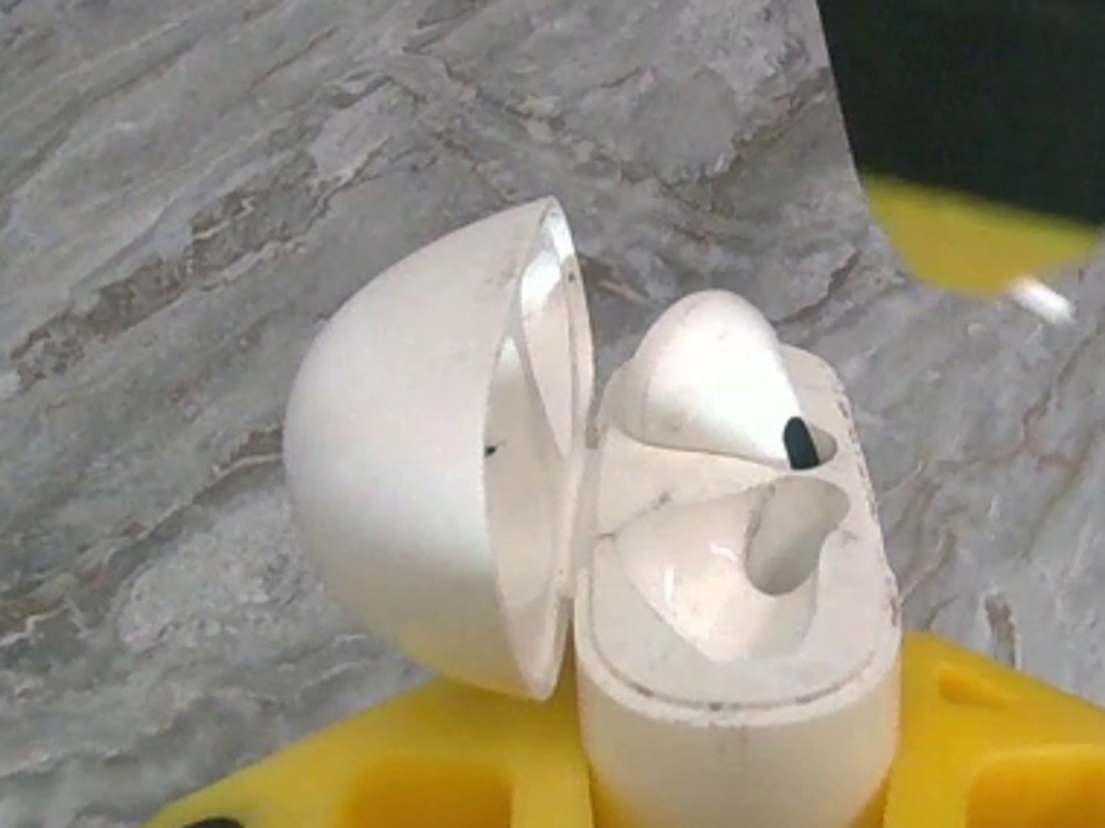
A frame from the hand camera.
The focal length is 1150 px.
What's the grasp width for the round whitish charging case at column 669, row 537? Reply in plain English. The true width of the round whitish charging case at column 669, row 537 is 0.045 meters.
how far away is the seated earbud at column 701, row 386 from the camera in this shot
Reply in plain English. Measured from the camera, the seated earbud at column 701, row 386 is 0.086 meters away.
